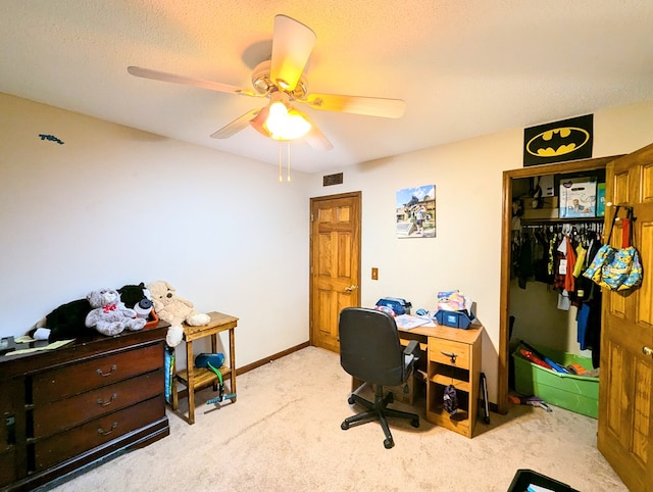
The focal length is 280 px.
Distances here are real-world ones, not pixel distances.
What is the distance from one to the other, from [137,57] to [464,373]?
3.11m

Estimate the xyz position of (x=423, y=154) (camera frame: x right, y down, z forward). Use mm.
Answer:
(979, -918, 2811)

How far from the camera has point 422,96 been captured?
5.80ft

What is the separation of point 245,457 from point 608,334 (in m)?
2.58

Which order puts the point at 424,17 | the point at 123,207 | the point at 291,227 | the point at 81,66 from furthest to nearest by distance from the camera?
the point at 291,227 > the point at 123,207 > the point at 81,66 > the point at 424,17

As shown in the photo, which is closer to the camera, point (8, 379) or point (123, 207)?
point (8, 379)

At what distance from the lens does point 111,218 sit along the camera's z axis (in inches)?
88.4

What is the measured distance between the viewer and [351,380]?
2.92 metres

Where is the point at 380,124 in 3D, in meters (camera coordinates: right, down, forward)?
(0.42, -0.95, 2.18)

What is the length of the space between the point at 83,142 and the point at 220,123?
3.33 feet

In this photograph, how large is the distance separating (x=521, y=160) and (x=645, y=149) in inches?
30.0

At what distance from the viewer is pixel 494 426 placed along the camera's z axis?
2.23 metres

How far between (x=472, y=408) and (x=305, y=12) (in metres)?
2.65

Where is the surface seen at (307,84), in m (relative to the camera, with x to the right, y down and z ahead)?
(-0.10, -0.85, 1.46)

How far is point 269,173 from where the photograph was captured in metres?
3.38

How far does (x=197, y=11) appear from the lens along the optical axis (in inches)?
44.3

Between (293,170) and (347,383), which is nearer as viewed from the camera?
(347,383)

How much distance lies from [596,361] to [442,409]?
137 centimetres

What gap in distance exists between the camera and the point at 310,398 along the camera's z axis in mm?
2600

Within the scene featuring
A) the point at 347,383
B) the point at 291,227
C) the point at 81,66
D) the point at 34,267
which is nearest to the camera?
the point at 81,66

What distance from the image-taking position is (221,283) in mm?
2949

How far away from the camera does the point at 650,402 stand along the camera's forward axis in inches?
58.9
